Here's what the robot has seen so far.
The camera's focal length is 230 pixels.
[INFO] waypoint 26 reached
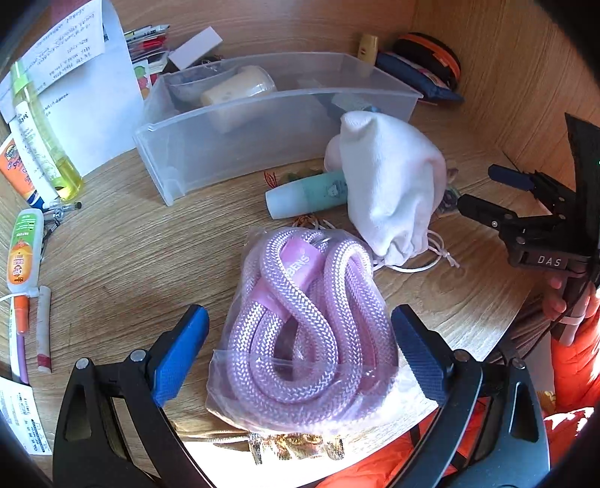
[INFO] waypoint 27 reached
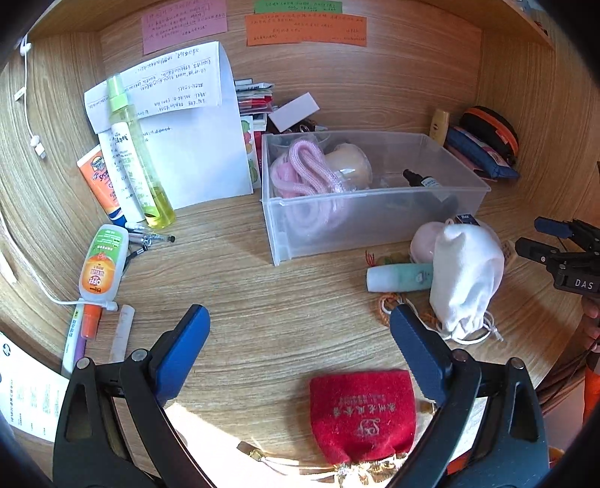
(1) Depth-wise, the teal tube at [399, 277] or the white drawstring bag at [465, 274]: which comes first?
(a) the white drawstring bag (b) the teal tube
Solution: (a) the white drawstring bag
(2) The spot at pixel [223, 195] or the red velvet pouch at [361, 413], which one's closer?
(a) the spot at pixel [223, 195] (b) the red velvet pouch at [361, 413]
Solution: (b) the red velvet pouch at [361, 413]
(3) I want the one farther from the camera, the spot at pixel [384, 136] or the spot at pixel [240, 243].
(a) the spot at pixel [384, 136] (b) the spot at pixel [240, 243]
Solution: (a) the spot at pixel [384, 136]
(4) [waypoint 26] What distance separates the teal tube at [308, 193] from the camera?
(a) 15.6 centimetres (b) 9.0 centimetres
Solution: (a) 15.6 centimetres
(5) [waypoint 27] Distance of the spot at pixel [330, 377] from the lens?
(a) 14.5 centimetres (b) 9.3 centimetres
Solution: (a) 14.5 centimetres
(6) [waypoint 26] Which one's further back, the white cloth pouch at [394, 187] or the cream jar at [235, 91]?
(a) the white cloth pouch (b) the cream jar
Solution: (b) the cream jar
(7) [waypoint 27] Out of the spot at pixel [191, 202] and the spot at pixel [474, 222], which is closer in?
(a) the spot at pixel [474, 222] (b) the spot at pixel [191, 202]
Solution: (a) the spot at pixel [474, 222]
